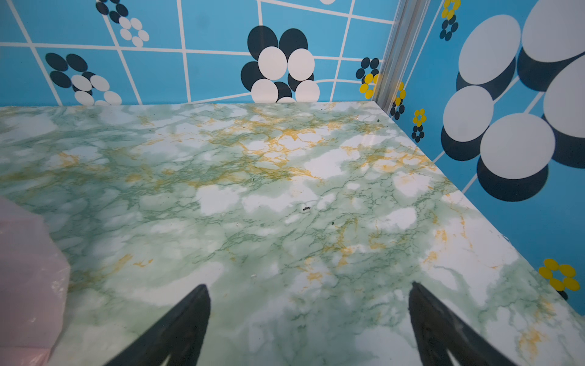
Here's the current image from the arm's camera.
farther from viewpoint the point at 256,319 vs the point at 527,84: The point at 527,84.
distance between the point at 527,84 and the point at 73,340: 47.6 cm.
the point at 194,281 or the point at 179,216 in front: The point at 194,281.
the point at 401,125 distance from viewpoint: 45.1 cm.
the point at 73,340 depth estimate: 13.5 cm.
the point at 161,67 depth estimate: 35.6 cm.
the point at 161,67–the point at 256,319 distance: 41.0 cm.
measured distance the point at 194,281 to the point at 179,216: 6.9 cm.
